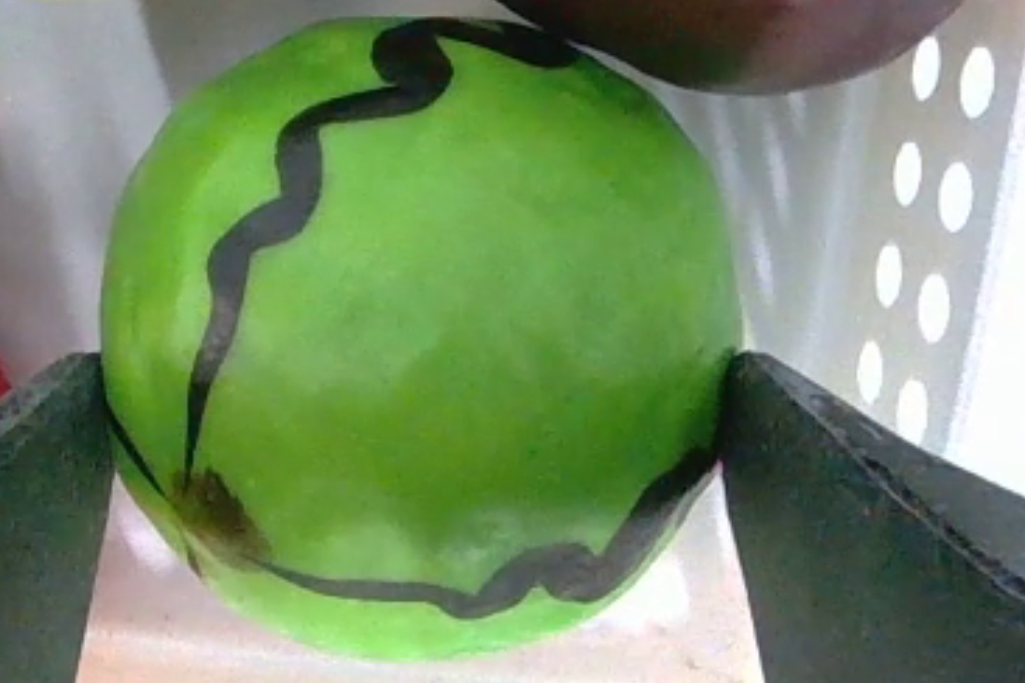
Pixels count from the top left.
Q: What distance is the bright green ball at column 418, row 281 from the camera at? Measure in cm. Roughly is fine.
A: 12 cm
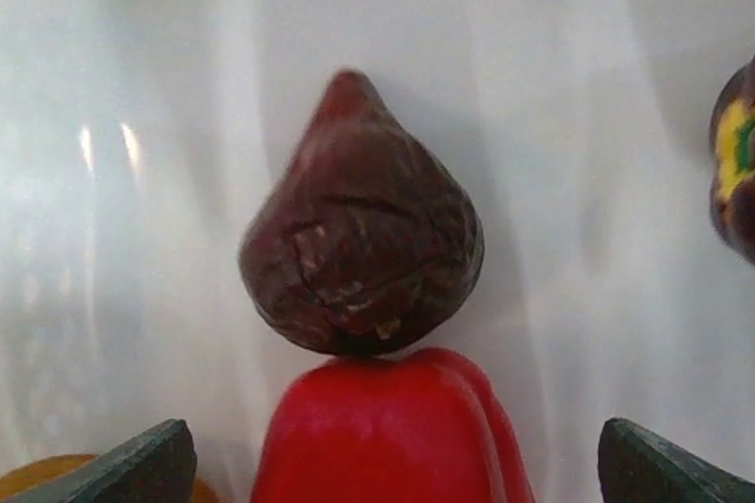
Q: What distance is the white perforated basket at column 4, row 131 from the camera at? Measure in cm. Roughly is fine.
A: 18 cm
